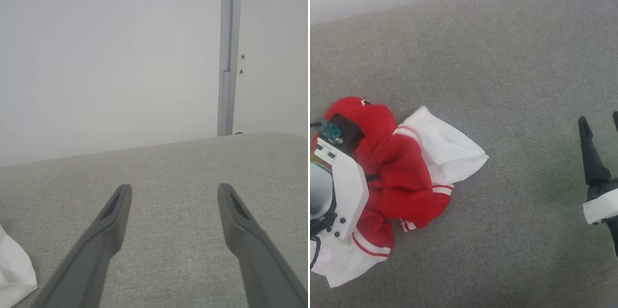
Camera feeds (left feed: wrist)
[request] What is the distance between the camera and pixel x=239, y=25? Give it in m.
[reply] roughly 0.513 m
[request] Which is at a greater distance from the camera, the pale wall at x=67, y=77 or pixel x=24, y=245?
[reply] the pale wall at x=67, y=77
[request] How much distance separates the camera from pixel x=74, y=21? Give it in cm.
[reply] roughly 44.0 cm
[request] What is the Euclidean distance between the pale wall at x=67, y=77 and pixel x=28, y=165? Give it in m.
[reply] roughly 0.215 m
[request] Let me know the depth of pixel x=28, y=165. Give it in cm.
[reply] roughly 40.8 cm
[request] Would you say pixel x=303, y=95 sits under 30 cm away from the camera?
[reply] no
